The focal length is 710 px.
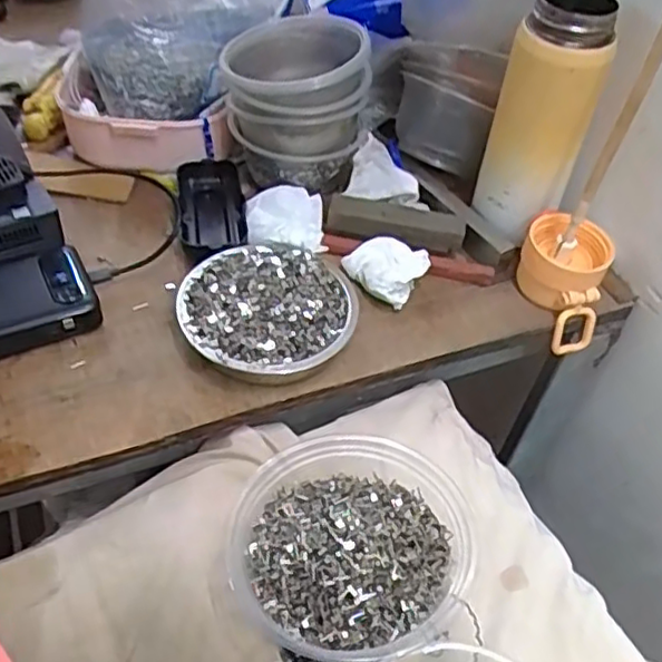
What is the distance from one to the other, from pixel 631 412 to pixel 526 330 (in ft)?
0.514

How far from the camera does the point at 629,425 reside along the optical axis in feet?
2.045

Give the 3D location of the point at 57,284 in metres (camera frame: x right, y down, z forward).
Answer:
(-0.189, -0.032, 0.496)

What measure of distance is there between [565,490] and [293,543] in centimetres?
42.5

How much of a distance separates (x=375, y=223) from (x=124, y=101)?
0.225m

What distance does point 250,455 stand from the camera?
1.581ft

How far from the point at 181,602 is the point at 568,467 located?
1.453ft

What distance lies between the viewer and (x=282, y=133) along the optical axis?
21.81 inches

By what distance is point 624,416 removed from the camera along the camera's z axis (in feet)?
2.051

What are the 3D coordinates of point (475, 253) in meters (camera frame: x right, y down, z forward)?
(0.116, -0.062, 0.572)

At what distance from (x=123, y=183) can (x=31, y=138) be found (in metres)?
0.128

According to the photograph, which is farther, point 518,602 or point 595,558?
point 595,558

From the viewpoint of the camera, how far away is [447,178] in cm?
65.7

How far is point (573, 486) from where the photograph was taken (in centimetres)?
71.3

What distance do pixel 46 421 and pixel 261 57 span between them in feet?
1.087

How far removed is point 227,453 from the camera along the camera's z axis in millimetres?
481

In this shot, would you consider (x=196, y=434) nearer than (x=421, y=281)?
Yes

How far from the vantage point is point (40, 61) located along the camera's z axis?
2.365 feet

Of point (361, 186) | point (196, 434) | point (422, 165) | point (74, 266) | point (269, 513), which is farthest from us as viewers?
point (422, 165)

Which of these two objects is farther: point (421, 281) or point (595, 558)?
point (595, 558)

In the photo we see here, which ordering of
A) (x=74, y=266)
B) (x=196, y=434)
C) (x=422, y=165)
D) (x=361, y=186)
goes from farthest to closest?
(x=422, y=165) → (x=361, y=186) → (x=74, y=266) → (x=196, y=434)

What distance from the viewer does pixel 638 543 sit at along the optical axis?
64.3 cm

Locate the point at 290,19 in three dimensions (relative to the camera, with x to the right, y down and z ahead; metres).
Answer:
(-0.033, -0.251, 0.582)
